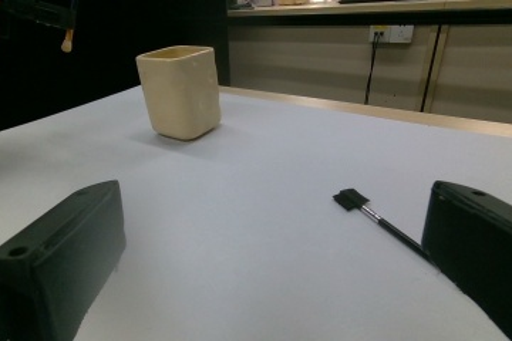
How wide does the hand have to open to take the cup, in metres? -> 0.097
